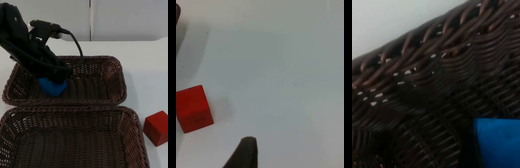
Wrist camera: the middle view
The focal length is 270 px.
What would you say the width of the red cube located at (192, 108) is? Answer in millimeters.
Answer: Around 47 mm across.
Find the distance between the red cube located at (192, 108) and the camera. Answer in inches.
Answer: About 15.7 in.
